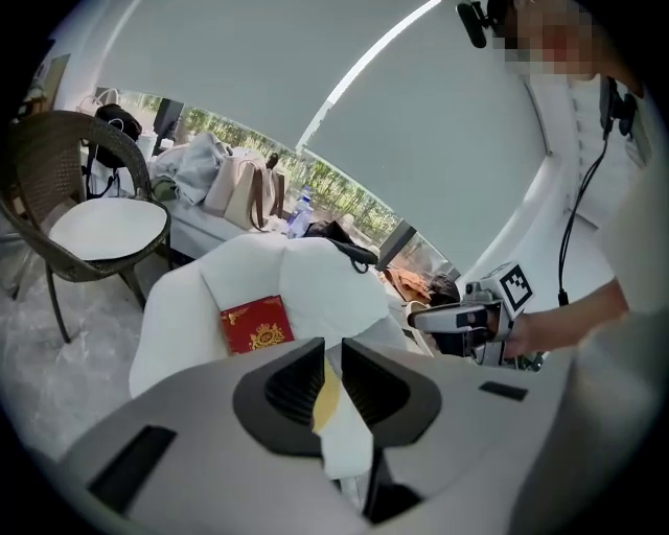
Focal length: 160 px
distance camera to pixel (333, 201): 1233 mm
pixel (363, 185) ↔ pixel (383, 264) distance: 591 mm
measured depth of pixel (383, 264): 1122 mm
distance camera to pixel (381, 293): 611 mm
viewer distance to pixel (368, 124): 582 mm
